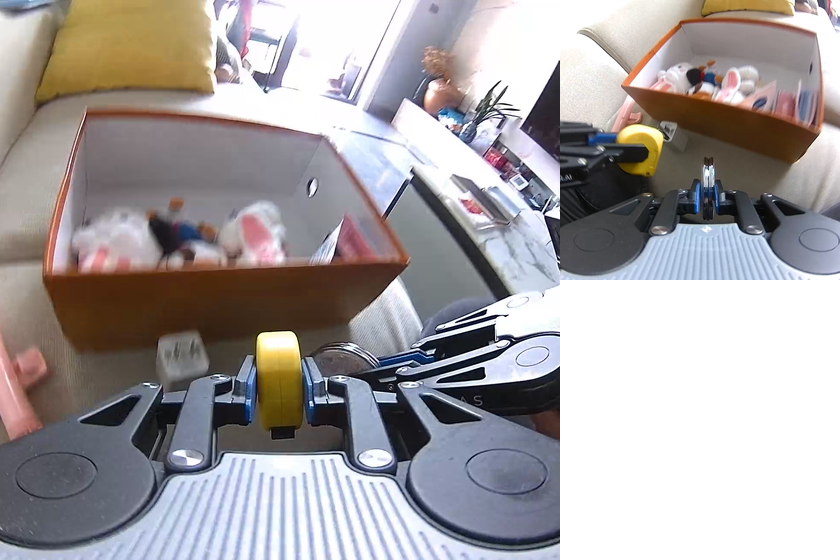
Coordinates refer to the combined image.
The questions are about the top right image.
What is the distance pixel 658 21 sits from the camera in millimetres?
482

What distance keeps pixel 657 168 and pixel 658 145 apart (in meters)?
0.086

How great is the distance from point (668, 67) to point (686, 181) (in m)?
0.241

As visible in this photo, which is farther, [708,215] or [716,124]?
[716,124]

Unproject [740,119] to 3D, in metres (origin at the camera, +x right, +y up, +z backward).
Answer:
(0.046, 0.024, -0.182)

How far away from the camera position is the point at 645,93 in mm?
228

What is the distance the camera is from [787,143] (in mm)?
174

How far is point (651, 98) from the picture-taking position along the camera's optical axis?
23.9 cm

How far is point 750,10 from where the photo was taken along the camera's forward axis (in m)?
0.514

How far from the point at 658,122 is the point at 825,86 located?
1.250 ft

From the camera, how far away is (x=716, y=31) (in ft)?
0.962

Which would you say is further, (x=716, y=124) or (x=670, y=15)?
(x=670, y=15)

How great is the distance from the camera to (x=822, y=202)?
0.606 feet

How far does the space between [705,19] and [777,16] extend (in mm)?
423

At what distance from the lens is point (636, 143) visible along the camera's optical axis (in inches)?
7.98

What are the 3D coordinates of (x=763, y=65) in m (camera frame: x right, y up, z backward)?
(0.142, 0.171, -0.319)
